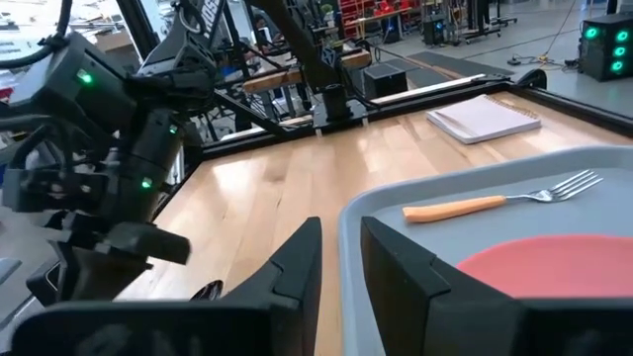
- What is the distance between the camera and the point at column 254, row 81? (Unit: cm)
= 216.1
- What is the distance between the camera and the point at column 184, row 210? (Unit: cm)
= 55.7
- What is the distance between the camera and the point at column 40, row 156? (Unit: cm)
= 24.2
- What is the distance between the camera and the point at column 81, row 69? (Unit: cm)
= 24.4
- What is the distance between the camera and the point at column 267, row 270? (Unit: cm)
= 6.7
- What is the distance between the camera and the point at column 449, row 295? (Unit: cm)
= 6.0
